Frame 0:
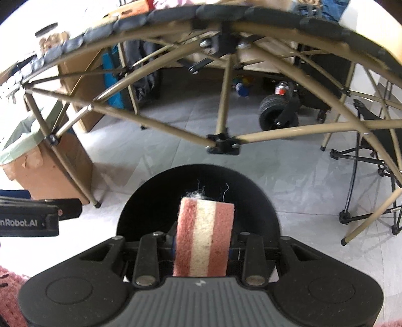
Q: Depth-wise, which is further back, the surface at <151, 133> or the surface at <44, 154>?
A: surface at <151, 133>
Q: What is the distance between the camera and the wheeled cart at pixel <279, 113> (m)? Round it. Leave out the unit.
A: 0.67
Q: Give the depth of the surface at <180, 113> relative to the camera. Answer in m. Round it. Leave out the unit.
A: 0.89
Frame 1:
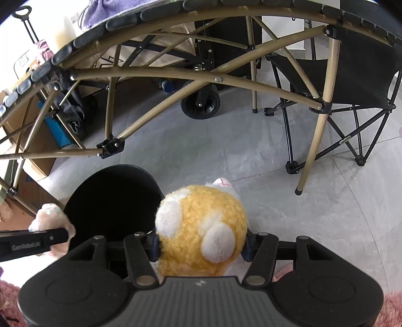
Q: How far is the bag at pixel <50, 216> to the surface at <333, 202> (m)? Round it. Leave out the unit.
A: 0.67
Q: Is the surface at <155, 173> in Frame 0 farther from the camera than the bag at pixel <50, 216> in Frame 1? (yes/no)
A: yes
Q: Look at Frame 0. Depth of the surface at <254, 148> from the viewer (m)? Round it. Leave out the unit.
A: 0.71
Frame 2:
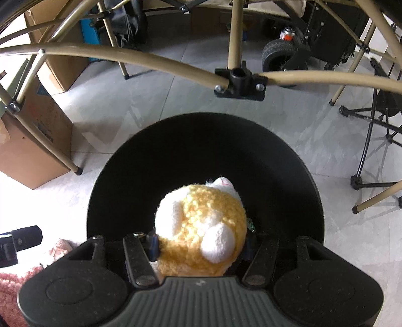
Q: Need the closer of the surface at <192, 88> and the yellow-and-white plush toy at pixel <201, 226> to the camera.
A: yellow-and-white plush toy at pixel <201, 226>
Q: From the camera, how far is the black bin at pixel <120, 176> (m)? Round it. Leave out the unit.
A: 0.19
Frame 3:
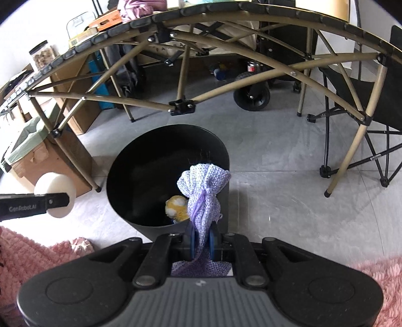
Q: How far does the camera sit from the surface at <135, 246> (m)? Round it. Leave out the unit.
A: 0.08
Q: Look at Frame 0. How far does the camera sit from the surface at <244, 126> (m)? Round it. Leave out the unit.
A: 0.80
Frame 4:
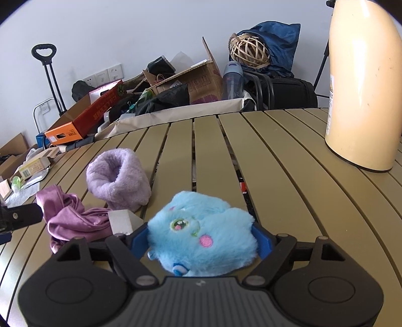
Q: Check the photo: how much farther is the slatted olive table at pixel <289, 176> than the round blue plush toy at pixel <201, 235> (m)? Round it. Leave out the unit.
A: 0.11
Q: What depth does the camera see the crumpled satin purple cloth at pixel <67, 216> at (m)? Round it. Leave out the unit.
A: 0.14
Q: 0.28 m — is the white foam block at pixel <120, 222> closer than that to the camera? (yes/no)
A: yes
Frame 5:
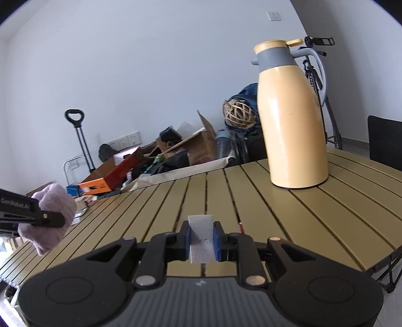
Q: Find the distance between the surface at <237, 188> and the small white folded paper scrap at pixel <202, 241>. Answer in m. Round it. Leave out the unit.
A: 0.33
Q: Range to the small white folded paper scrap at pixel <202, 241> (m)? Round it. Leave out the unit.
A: 0.13
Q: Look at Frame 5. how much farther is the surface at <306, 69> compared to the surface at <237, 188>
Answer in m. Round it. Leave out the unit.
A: 0.35
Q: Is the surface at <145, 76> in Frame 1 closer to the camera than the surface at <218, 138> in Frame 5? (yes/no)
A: yes
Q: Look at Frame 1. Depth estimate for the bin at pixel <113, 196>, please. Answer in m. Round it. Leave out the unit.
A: 0.37
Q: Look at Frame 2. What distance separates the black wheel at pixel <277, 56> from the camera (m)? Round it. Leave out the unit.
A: 0.49
